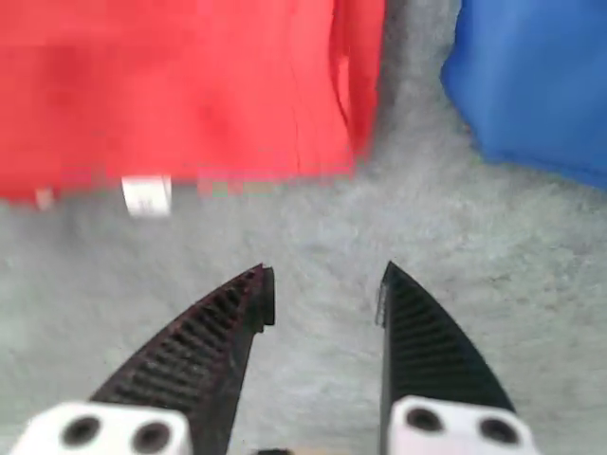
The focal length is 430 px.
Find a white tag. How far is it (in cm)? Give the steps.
Location: (147, 195)
Edge pixels: (124, 197), (171, 197)
Span in pixels = 171 - 124 = 47 px
Real span ≈ 1.8 cm
Distance = focal length × real span / span in pixels = 430 × 1.8 / 47 = 16.5 cm
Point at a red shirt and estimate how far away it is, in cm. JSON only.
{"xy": [191, 85], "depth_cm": 14.0}
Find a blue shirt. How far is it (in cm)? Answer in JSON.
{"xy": [541, 85], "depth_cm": 11.1}
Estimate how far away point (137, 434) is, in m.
0.07
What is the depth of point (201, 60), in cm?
13.6
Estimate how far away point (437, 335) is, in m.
0.10
